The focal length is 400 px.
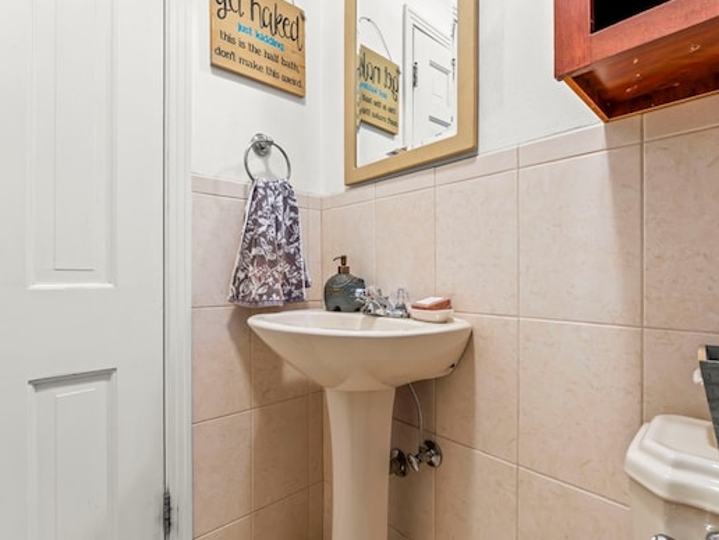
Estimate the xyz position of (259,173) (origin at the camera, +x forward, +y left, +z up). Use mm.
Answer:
(1257, 317, 304)

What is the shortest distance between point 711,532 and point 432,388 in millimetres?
624

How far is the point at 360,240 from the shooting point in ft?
4.15

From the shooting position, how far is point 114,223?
1.00m

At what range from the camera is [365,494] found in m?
0.98

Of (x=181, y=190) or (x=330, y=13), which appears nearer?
(x=181, y=190)

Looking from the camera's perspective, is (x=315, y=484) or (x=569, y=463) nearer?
(x=569, y=463)

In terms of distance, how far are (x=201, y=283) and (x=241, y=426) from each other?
447 mm

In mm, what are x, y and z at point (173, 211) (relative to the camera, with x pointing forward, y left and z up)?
(1084, 512, 160)

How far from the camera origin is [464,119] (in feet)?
3.19

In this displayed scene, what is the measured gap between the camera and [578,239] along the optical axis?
0.79 meters

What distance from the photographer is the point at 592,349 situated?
0.77 meters

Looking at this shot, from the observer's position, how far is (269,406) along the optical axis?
4.11 feet

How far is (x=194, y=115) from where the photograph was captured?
1119 millimetres

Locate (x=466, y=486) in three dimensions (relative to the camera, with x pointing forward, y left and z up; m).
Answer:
(0.96, -0.26, -0.53)

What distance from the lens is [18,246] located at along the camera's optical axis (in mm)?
876

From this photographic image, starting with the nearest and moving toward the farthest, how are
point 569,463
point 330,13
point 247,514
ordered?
point 569,463
point 247,514
point 330,13

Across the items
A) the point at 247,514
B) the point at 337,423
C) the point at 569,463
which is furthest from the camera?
the point at 247,514

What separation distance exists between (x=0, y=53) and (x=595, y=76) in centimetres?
119

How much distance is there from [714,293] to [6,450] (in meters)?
1.42

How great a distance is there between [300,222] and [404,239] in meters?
0.38

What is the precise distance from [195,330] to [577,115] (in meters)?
1.06
